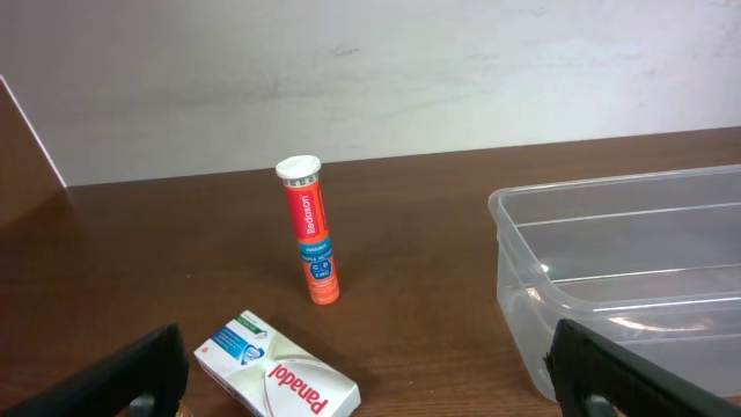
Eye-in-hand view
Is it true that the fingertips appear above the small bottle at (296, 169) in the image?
no
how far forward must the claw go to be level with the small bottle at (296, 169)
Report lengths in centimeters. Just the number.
19
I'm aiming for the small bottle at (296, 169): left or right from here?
left
